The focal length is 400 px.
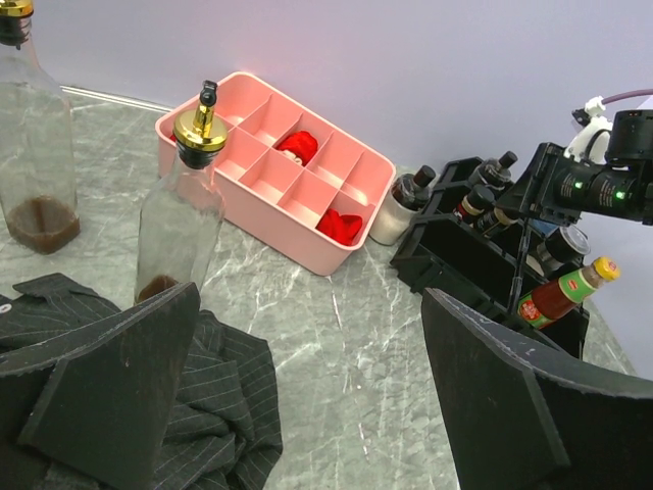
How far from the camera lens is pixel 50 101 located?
0.32m

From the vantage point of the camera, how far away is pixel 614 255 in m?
0.81

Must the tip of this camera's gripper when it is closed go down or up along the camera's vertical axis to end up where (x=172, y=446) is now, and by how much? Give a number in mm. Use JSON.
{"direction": "down", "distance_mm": 129}

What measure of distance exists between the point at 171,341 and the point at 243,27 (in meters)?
0.59

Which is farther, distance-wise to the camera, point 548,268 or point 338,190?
point 548,268

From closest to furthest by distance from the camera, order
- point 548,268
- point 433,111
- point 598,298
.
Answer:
point 548,268
point 433,111
point 598,298

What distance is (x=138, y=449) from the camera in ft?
0.34

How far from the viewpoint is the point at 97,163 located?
532mm

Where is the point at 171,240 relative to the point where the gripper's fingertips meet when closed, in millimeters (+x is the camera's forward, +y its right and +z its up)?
(174, -119, 24)

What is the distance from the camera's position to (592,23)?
65.5 centimetres

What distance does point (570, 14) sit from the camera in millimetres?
637

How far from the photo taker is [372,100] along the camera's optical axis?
0.71 metres

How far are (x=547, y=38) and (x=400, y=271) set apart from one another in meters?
0.47

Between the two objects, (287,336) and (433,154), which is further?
(433,154)

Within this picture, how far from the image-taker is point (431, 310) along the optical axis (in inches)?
5.35

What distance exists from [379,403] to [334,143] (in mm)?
414

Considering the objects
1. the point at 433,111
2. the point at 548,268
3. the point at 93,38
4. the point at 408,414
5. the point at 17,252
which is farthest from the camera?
the point at 433,111

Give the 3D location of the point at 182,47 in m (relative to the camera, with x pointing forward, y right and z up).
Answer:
(0.597, -0.216, 0.302)

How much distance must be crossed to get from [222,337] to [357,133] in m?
0.49

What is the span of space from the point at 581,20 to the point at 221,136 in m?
0.69

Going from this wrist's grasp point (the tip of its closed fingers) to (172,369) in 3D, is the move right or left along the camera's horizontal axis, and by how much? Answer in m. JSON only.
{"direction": "left", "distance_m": 0.042}

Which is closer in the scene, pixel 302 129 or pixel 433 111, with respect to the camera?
pixel 302 129

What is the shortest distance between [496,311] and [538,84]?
45.2cm

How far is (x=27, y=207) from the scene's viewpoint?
380 millimetres

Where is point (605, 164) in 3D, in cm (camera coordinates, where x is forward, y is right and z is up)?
(49.0, 34.8, 10.3)

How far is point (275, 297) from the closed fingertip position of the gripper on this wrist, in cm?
37.6

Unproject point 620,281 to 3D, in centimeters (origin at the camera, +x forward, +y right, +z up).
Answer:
(79.2, 59.3, -6.7)
